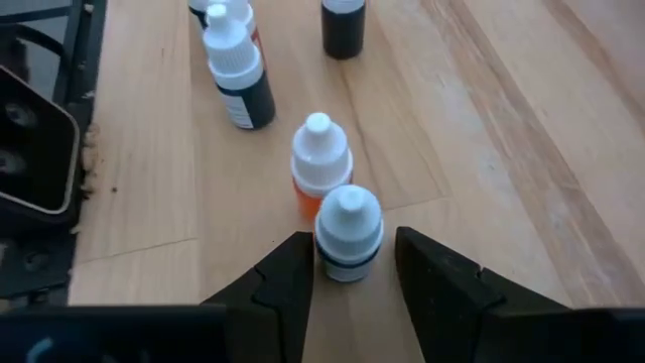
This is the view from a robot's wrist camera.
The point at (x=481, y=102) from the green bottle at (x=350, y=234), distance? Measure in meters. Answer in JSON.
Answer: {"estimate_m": 0.096}
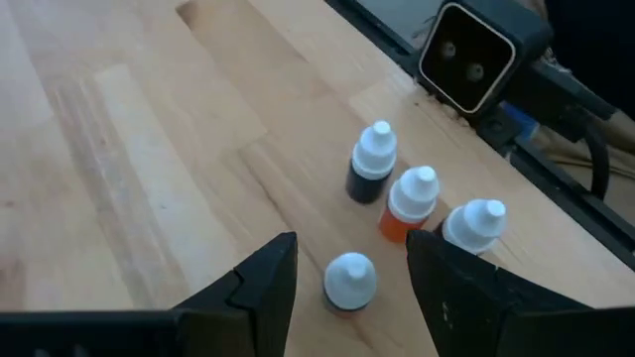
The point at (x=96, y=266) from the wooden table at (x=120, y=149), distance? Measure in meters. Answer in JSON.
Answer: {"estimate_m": 0.061}
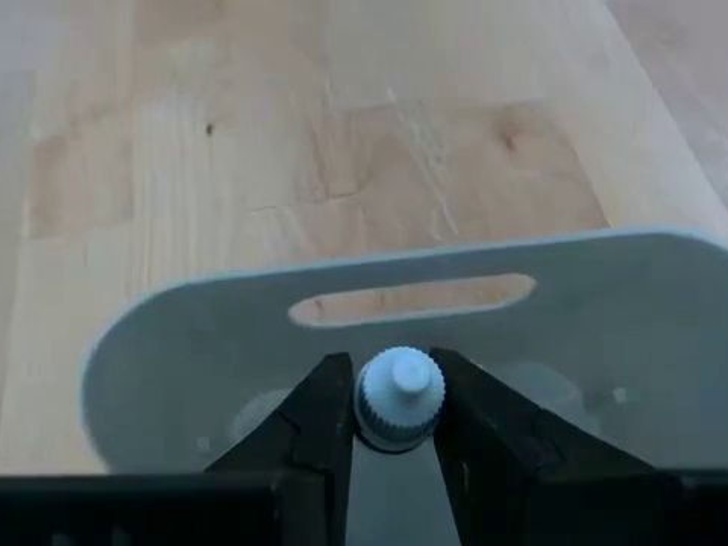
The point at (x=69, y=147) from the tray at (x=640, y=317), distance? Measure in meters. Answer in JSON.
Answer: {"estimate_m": 0.217}
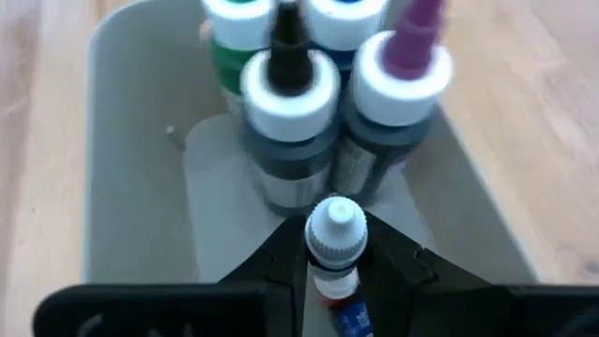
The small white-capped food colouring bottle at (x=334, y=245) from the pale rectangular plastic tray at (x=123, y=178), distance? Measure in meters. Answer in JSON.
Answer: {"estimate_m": 0.085}
